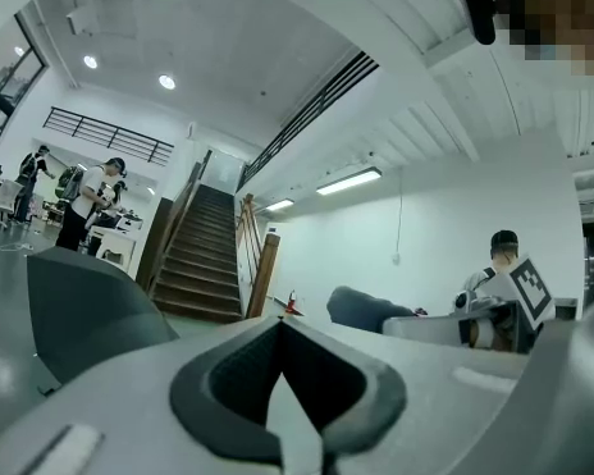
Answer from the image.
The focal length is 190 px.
Operator: What is the direct line distance between the brown staircase located at <200, 256> and pixel <309, 138>? Answer in a sentence.
Robot: I get 2.49 m.
Operator: What's the depth to the brown staircase located at <200, 256>? Answer in a sentence.
Robot: Its depth is about 2.98 m.
Operator: Is pixel <309, 138> nearer to the point the photo was taken from than pixel <160, 86>?
Robot: Yes.
Operator: I'd like the distance from the camera to pixel <362, 193>. Tell me briefly.
Robot: Close to 3.08 m.
Operator: In three-dimensional space, how far apart are pixel <362, 193> and pixel <138, 181>? Answer in a sentence.
Robot: The distance is about 6.46 m.
Operator: distance from camera to pixel <274, 283>? Tell me briefly.
Robot: Maybe 4.86 m.
